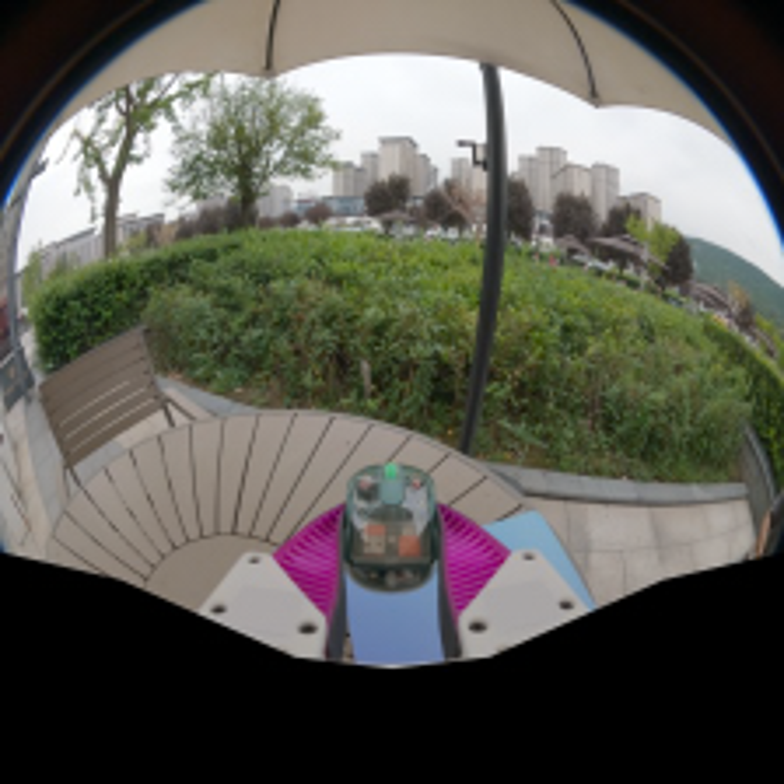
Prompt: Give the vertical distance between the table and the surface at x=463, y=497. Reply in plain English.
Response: It's 0.0 cm up.

